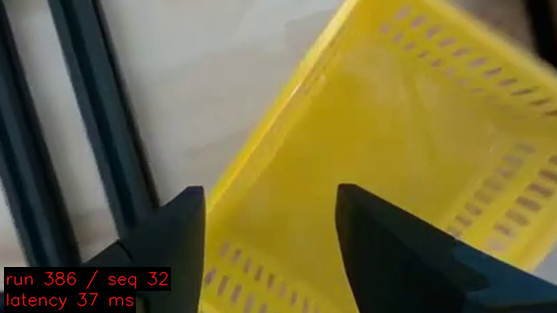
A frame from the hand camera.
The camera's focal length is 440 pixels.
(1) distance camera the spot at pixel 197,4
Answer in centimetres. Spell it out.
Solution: Twenty-two centimetres.
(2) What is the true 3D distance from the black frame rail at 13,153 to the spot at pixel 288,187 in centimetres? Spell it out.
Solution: Fifteen centimetres.
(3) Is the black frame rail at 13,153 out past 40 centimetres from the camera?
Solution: No.
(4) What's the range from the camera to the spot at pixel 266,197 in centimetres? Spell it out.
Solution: Twenty-three centimetres.
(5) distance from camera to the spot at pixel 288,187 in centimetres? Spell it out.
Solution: Twenty-three centimetres.
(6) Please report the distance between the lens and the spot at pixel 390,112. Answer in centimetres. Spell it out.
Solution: Twenty-two centimetres.
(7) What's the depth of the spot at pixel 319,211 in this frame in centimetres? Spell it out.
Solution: Twenty-three centimetres.
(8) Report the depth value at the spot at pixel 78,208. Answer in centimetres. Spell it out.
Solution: Twenty-four centimetres.
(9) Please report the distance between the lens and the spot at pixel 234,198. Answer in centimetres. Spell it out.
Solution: Twenty-one centimetres.
